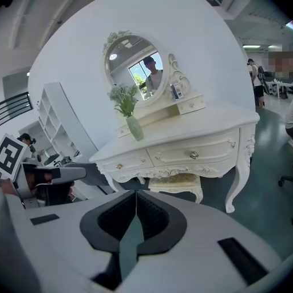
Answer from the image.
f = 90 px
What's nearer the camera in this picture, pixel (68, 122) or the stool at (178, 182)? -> stool at (178, 182)
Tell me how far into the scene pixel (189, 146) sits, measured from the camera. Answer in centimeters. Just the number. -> 32.0
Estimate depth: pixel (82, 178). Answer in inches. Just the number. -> 6.1
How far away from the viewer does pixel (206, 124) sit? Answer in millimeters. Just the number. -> 296
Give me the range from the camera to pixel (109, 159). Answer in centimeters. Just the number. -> 48.9
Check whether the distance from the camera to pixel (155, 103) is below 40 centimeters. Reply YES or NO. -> NO.
